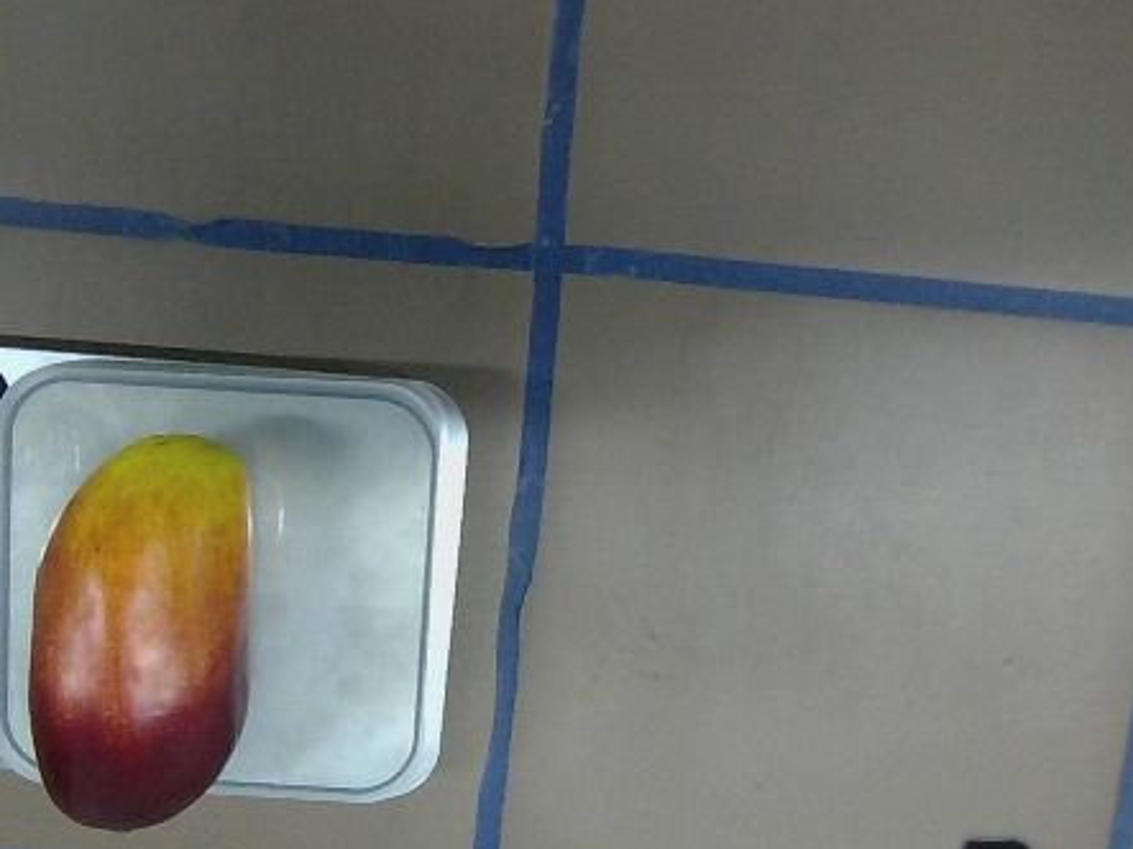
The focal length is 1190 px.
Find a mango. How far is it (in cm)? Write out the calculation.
Location: (141, 574)
Endpoints: (132, 827), (145, 439)
Size in the image = √((145 - 132)² + (827 - 439)²) = 388 px
True size ≈ 11.4 cm
Depth = focal length · true size / size in the image = 1190 · 11.4 / 388 = 35.0 cm
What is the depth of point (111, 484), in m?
0.341
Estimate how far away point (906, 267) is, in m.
0.414
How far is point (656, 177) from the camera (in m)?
0.410
